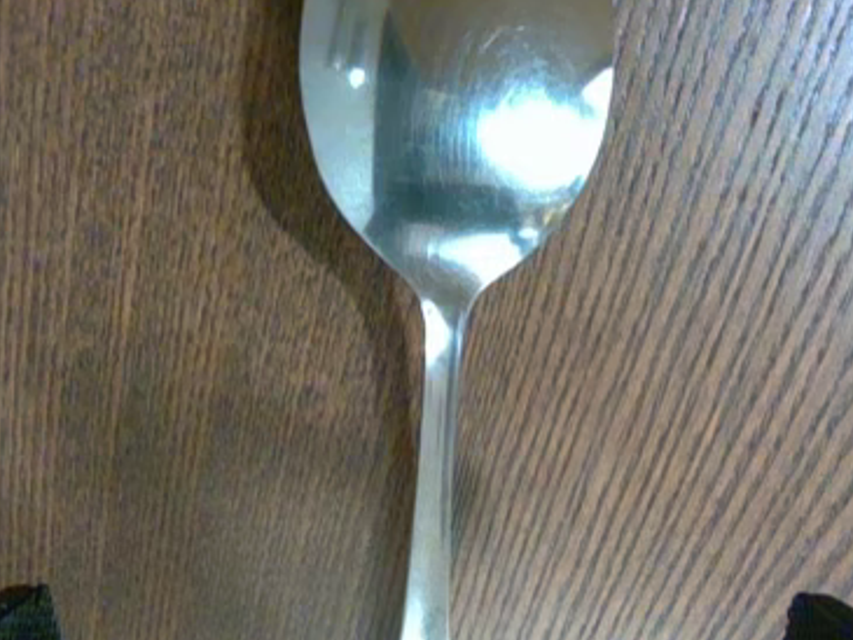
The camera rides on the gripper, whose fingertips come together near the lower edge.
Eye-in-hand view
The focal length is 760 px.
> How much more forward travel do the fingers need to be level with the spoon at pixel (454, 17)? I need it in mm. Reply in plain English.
The spoon at pixel (454, 17) lies ahead of the gripper tips, along the gripper axis, by 39 mm.
